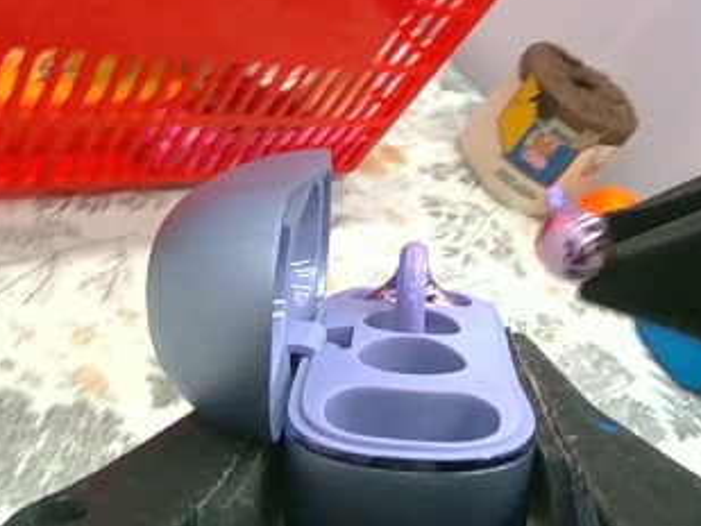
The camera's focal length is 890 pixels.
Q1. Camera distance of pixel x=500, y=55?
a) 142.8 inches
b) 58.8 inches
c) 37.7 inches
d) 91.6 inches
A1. c

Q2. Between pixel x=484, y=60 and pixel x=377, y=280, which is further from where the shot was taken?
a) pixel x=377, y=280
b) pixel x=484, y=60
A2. b

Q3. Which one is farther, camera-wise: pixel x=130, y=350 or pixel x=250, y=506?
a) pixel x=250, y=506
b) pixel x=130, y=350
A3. b

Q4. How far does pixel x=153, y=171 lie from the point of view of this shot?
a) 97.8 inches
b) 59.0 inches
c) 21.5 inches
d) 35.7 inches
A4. c

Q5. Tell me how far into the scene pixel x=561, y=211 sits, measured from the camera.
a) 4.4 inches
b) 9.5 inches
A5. b

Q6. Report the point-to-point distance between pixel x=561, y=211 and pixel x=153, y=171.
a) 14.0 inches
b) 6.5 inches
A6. a

